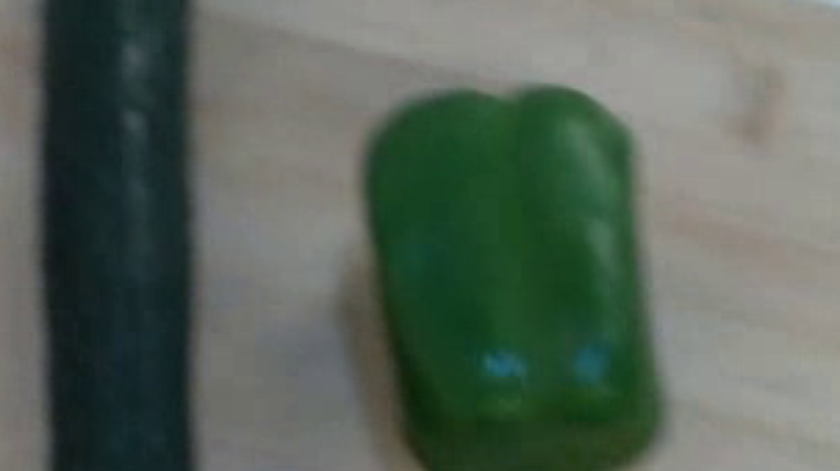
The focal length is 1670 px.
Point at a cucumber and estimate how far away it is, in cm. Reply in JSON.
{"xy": [120, 253], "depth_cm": 40.0}
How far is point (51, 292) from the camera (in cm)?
40.8
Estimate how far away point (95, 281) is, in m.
0.398
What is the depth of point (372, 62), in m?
0.452
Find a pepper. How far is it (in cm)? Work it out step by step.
Pixel: (514, 286)
Endpoints: (382, 305), (641, 274)
Span in pixels = sqrt((641 - 382)^2 + (305 - 274)^2) = 261 px
True span ≈ 5.5 cm
Depth = focal length * true span / span in pixels = 1670 * 5.5 / 261 = 35.2 cm
